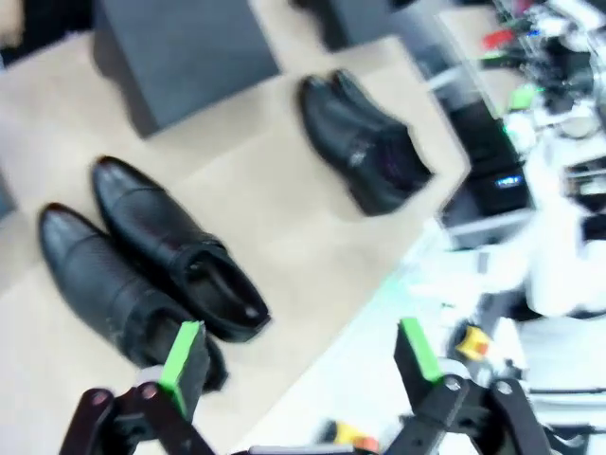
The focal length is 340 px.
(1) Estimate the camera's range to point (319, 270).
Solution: approx. 51.2 cm
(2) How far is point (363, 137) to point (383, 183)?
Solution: approx. 7.8 cm
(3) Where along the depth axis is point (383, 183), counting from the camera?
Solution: approx. 52.1 cm
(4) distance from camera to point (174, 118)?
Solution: approx. 36.0 cm
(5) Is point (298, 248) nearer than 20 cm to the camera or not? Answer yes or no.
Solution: no
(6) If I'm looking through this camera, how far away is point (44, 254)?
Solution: approx. 28.8 cm
